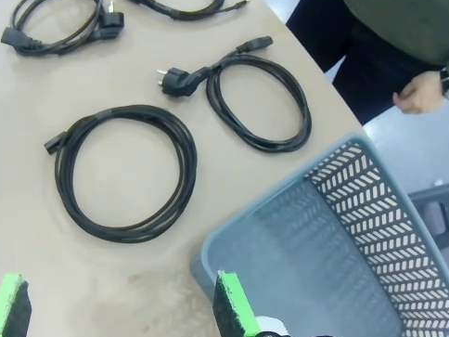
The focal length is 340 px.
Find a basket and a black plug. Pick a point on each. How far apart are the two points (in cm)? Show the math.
Basket: at (333, 256), depth ≈ 43.0 cm
Black plug: at (179, 83), depth ≈ 43.5 cm
Offset in the image plane ≈ 31.0 cm
Depth offset = 43.5 − 43.0 = 0.5 cm
Total distance = √(offset in the image plane² + depth offset²) = √(31.0² + 0.5²) = 31.0 cm
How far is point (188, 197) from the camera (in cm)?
40.8
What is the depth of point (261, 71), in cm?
46.1
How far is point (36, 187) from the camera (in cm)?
39.6
